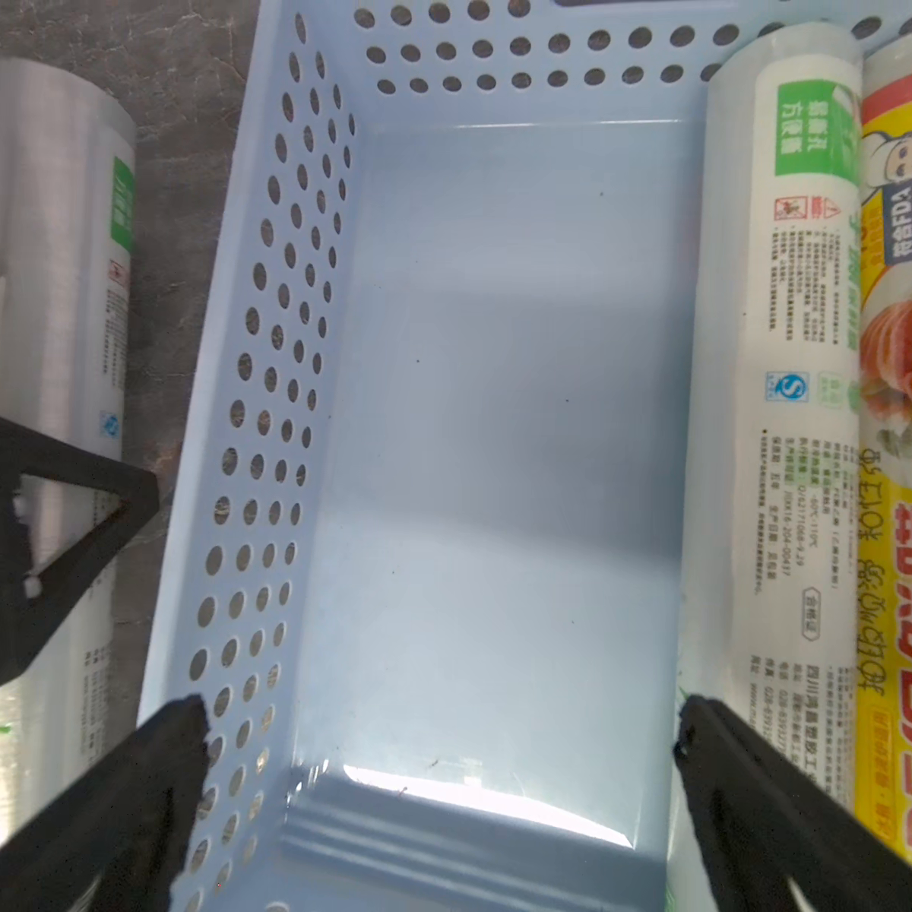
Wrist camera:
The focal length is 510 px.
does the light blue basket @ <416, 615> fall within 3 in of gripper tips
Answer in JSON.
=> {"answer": false}
